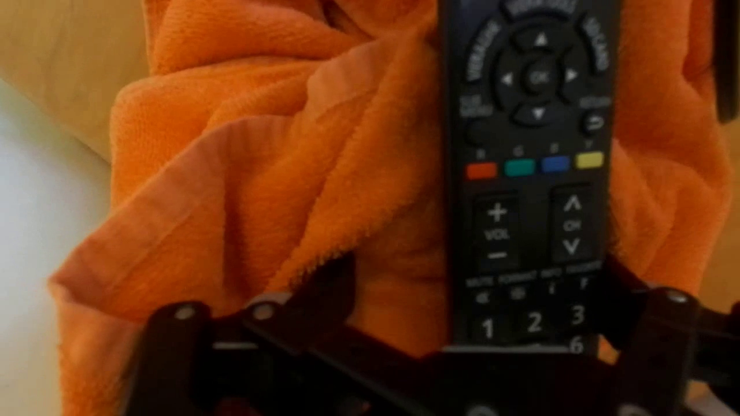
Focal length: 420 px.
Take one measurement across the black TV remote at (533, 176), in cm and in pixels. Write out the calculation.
True span ≈ 4.8 cm
Edges: (447, 176), (608, 176)
Span in the image = 608 − 447 = 161 px
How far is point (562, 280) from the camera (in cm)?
12.9
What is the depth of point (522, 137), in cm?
11.8
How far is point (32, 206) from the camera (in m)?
0.273
